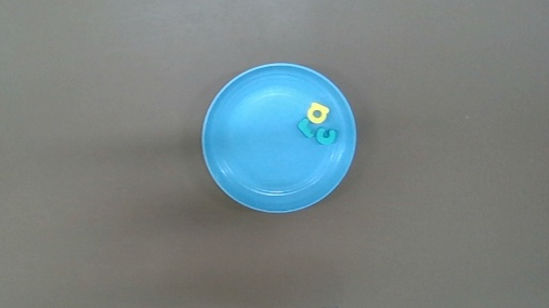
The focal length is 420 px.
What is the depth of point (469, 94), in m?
0.548
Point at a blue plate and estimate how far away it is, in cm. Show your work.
Pixel: (279, 124)
Edge pixels: (203, 138), (355, 138)
Apparent size = 355 - 203 = 152 px
True size ≈ 19.7 cm
Depth = focal length * true size / apparent size = 420 * 19.7 / 152 = 54.4 cm
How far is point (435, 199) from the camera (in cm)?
58.4
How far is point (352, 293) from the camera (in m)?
0.622
